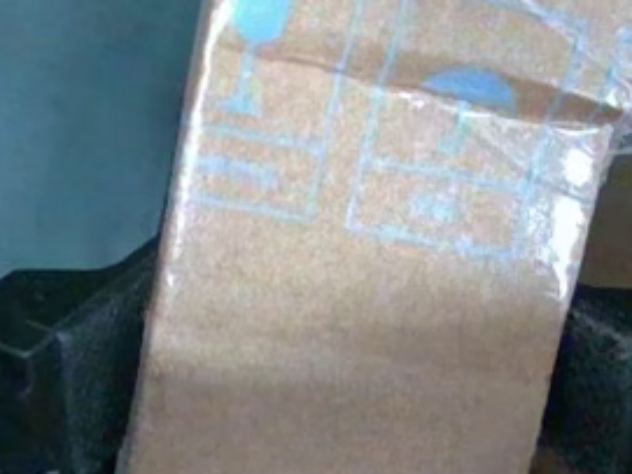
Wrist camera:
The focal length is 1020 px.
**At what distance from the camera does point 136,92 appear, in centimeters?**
Around 28.1 cm.

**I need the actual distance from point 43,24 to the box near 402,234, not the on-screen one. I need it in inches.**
Somewhere around 7.0 in.

